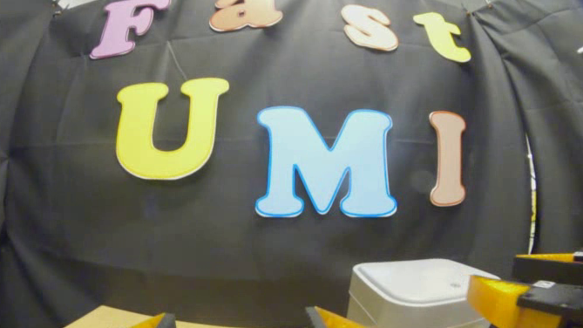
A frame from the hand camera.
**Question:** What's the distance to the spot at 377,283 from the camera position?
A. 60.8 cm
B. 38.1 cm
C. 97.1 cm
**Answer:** B. 38.1 cm

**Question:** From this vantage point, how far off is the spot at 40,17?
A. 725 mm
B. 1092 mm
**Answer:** A. 725 mm

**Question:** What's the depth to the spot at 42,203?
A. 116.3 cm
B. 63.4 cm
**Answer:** B. 63.4 cm

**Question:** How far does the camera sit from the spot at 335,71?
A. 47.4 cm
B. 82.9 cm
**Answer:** B. 82.9 cm

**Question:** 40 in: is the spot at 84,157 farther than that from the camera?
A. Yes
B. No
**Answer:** B. No

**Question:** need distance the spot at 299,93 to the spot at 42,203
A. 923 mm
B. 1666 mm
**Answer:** A. 923 mm

